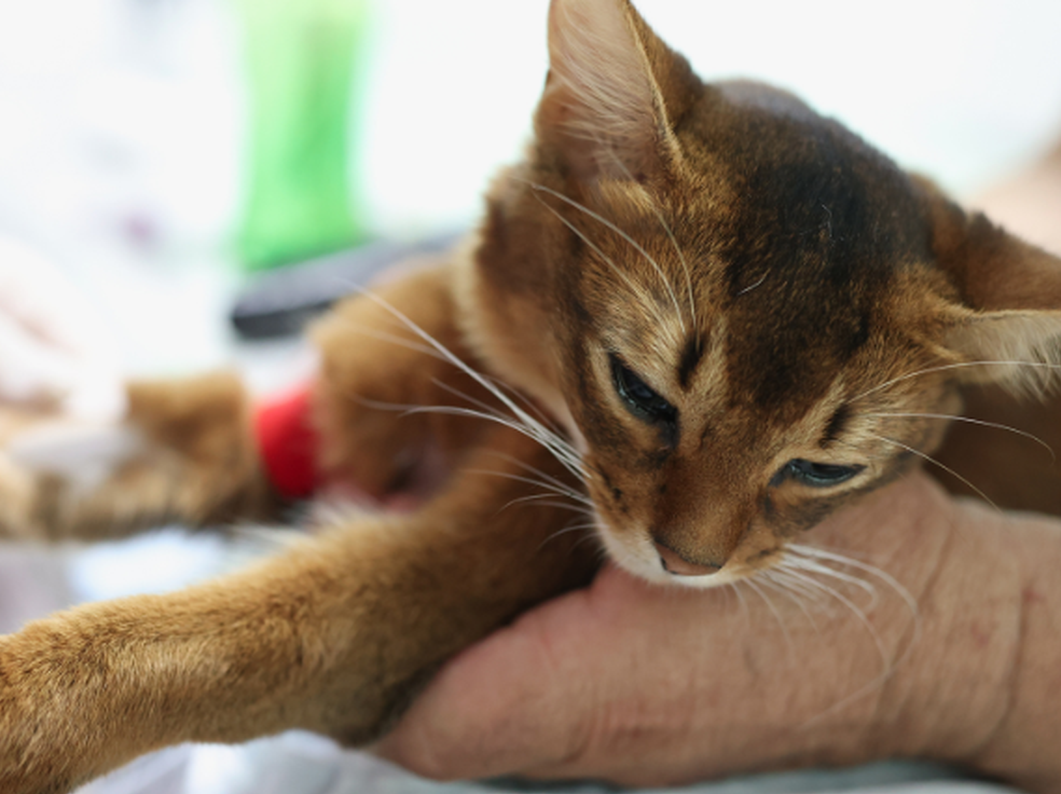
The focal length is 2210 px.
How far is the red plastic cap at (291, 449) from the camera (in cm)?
52.5
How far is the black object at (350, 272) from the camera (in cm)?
71.1
